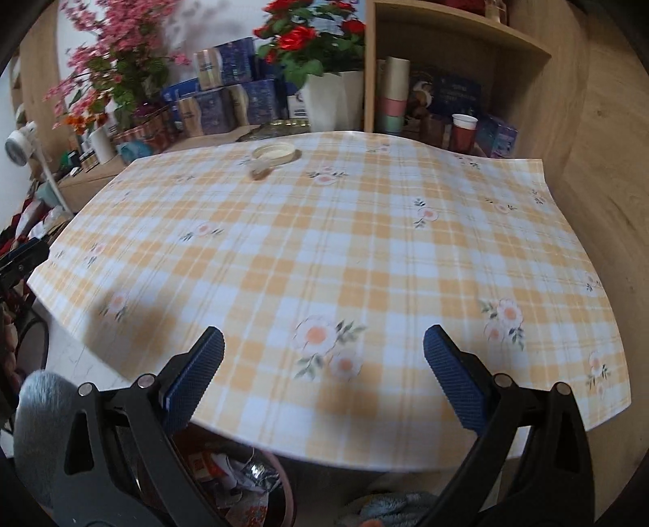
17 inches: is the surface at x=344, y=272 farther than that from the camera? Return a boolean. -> False
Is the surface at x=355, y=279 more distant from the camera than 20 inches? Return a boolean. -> False
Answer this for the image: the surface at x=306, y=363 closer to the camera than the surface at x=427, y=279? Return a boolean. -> True
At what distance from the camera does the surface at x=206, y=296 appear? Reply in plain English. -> I'd say 9.9 inches.
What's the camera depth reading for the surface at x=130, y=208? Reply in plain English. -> 15.6 inches or so.
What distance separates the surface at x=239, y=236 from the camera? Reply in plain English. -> Approximately 12.3 inches.
